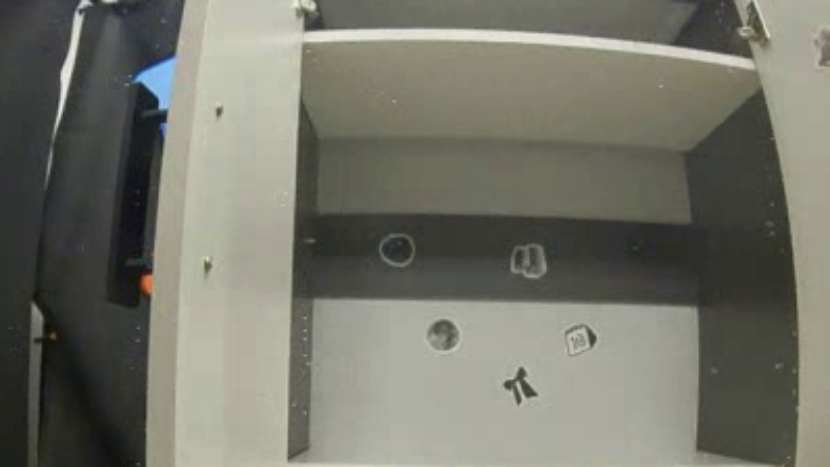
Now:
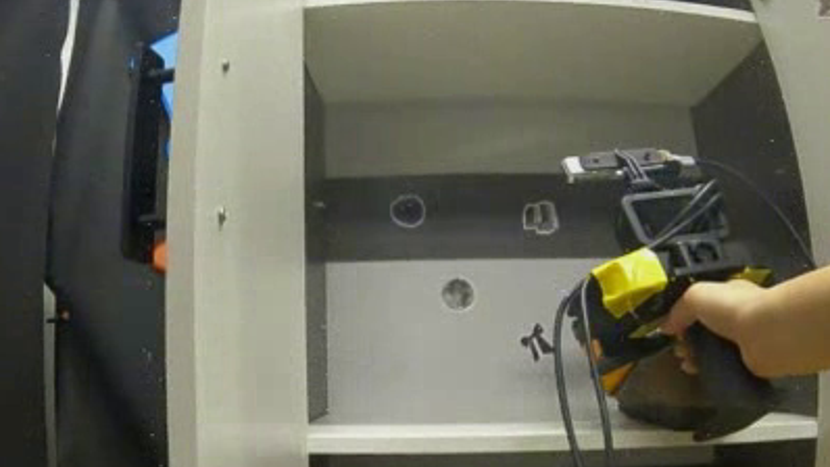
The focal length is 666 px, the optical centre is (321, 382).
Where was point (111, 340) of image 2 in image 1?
[96, 362]
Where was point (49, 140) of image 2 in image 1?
[44, 158]
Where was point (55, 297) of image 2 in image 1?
[43, 316]
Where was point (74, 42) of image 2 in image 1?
[75, 60]
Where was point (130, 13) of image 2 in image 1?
[132, 31]
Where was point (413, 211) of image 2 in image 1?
[403, 250]
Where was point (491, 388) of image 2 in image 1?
[471, 431]
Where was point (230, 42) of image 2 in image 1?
[227, 75]
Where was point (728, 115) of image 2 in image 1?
[721, 163]
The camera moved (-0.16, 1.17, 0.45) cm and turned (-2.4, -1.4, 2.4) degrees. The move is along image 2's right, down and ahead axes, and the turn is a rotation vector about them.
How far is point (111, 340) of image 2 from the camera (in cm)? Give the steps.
In image 1: (96, 362)
Lens distortion: too large to triangulate
Estimated depth ≈ 107.6 cm
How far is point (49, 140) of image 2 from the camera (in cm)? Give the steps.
In image 1: (44, 158)
Lens distortion: too large to triangulate
Estimated depth ≈ 111.2 cm
